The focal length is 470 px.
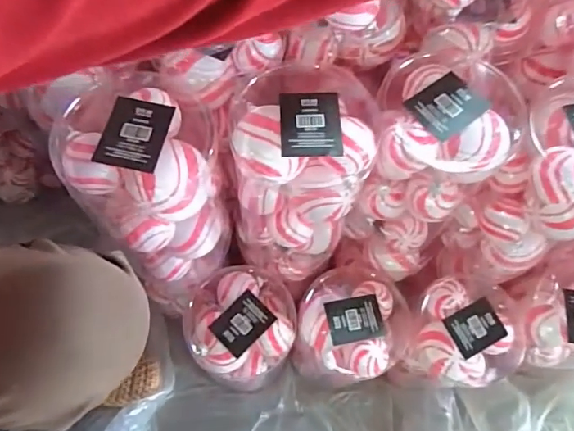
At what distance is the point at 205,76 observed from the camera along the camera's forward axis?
0.421 m

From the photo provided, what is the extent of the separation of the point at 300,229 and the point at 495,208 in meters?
0.208

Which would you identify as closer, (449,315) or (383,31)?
(383,31)

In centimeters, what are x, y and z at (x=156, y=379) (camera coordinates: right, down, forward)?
(-18.5, 23.4, 66.7)

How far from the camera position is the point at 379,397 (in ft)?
2.285

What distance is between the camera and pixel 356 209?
0.555 meters

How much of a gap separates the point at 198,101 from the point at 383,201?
21.0 cm

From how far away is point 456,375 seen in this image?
20.73 inches

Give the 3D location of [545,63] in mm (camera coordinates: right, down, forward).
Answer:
(275, -161, 498)

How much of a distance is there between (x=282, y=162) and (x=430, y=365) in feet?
0.992

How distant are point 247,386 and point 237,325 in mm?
210

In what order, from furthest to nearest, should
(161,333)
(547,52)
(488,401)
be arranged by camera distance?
(161,333)
(488,401)
(547,52)

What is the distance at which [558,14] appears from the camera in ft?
1.556

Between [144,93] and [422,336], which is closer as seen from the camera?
[144,93]

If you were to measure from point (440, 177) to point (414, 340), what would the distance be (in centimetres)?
22.2

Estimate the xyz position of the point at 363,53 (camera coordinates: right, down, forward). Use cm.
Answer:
(7.4, -15.7, 45.6)

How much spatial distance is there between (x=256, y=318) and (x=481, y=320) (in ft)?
0.846

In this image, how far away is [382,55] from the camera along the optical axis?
0.457m

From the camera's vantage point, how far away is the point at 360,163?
387 millimetres

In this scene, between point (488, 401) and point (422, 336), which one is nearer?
point (422, 336)

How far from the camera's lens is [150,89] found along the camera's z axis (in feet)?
1.300

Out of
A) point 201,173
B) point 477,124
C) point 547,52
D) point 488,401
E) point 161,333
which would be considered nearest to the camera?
point 201,173

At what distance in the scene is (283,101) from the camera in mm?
398
